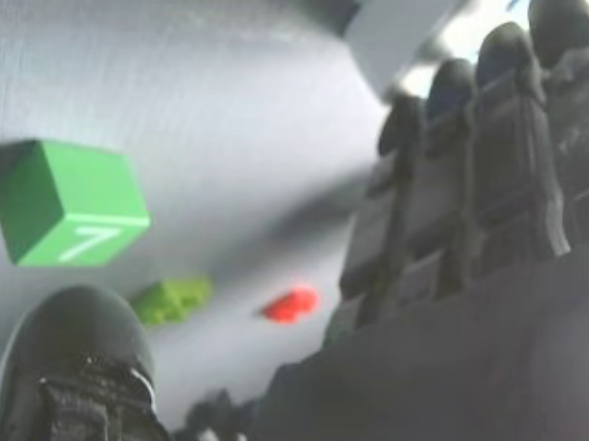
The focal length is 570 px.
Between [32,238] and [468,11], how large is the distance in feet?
0.45

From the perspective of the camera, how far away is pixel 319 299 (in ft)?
1.54

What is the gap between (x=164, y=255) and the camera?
0.929 feet

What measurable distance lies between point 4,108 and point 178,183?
0.248 feet

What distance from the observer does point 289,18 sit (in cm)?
17.5

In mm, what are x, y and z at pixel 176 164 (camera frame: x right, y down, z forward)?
(-42, -21, 221)

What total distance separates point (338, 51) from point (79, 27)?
83 mm

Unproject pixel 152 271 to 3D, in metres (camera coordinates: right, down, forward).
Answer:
(-0.066, 0.024, 0.293)

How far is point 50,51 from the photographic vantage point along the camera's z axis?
0.15 meters

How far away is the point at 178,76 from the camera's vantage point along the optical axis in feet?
0.59

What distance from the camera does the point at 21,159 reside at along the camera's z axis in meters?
0.18

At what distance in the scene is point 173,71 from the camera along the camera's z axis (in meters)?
0.18

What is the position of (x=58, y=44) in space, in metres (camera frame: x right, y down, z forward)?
(-0.058, -0.044, 0.154)

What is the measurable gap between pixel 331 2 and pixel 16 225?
0.11 meters

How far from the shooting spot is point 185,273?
311 millimetres

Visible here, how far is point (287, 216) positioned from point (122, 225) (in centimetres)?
12.7

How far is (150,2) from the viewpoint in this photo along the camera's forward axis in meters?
0.15

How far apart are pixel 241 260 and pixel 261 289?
62mm
